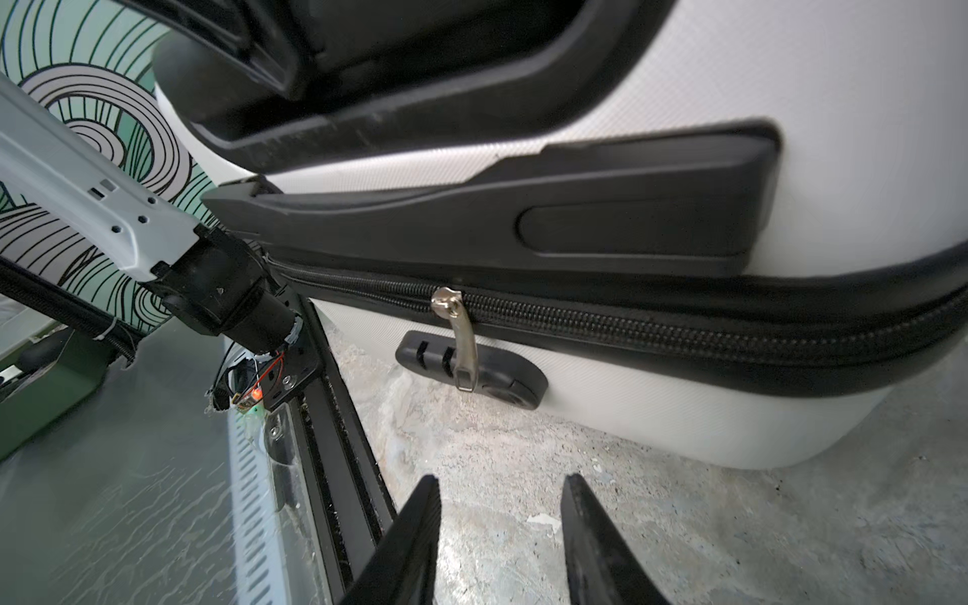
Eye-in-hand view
Taken left-right from the claw, the suitcase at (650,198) is located 1.3 inches to the right.
Along the tool axis, the suitcase sits beyond the tool tip by 0.3 inches.
